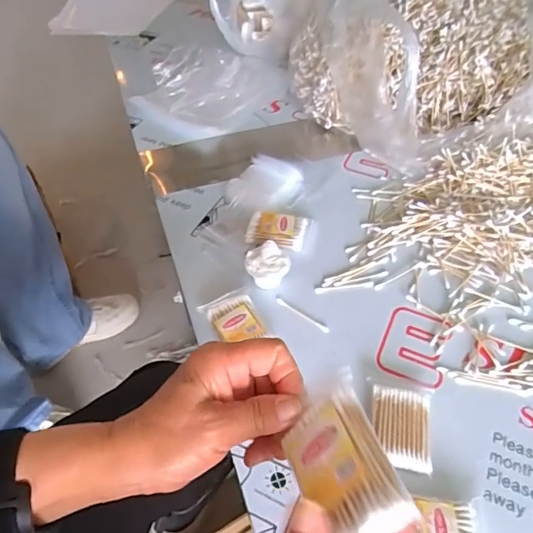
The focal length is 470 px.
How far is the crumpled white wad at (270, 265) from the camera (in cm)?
57.4
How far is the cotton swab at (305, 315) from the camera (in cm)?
55.3
